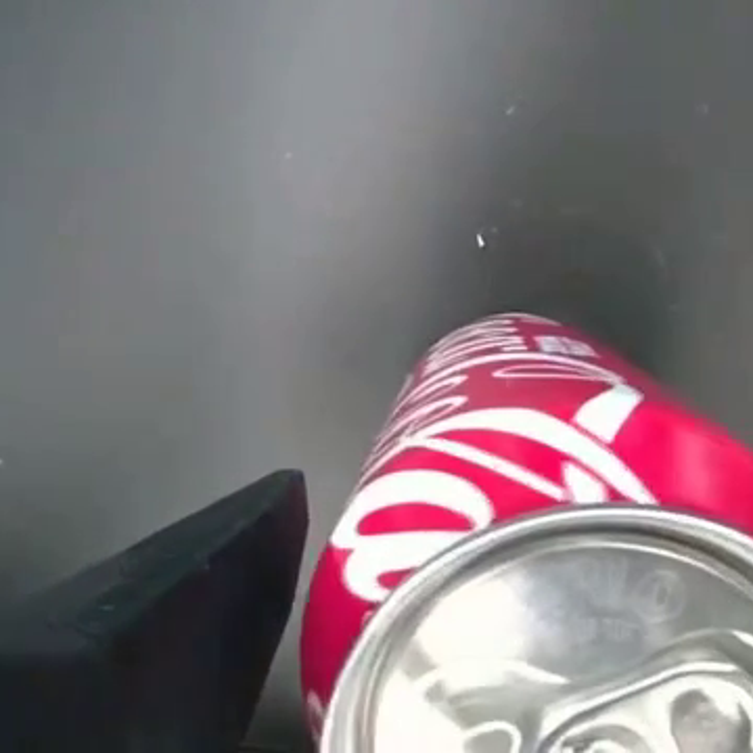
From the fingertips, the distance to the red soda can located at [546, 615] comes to 48 mm.
